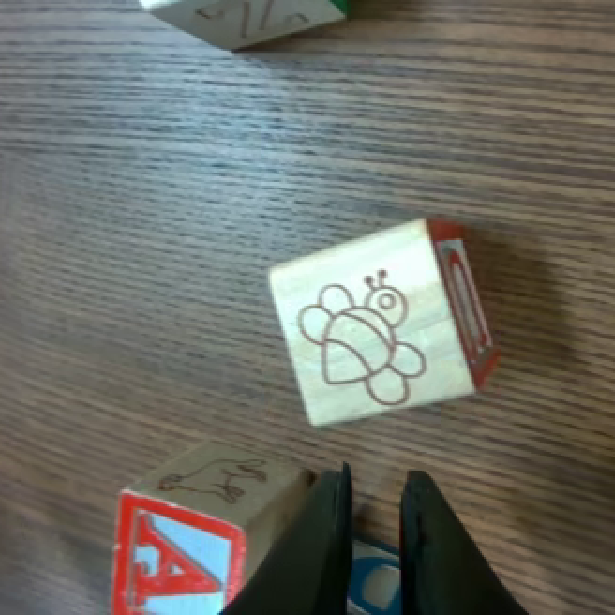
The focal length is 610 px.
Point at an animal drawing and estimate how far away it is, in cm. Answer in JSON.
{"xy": [212, 480], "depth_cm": 12.9}
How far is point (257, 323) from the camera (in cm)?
14.2
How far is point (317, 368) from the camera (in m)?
0.10
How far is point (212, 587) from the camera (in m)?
0.12
